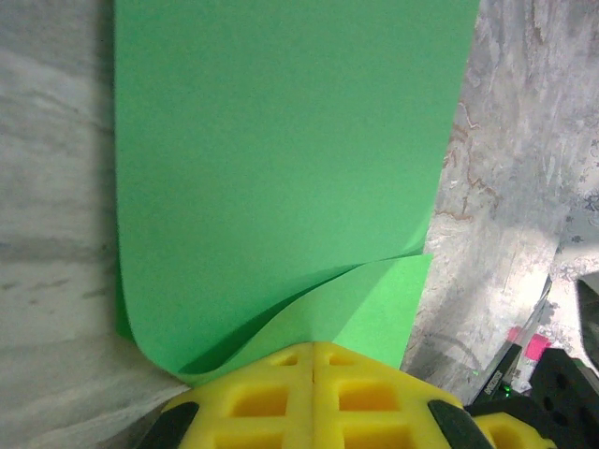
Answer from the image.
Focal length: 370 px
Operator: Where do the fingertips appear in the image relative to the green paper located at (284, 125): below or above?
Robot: Below
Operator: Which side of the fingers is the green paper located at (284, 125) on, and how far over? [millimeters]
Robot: Left by 5 millimetres
